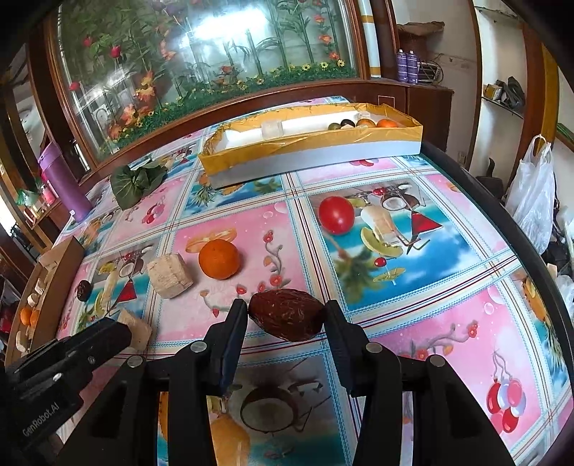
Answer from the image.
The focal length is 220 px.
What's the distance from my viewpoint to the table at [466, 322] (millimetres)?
103 mm
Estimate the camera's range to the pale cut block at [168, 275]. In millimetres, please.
151 mm
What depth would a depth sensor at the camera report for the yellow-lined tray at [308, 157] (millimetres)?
244 mm
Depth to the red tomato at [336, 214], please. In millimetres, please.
164 mm
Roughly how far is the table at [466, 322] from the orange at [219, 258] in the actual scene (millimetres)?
182 mm
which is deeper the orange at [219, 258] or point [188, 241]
point [188, 241]
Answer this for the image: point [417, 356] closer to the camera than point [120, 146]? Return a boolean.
true
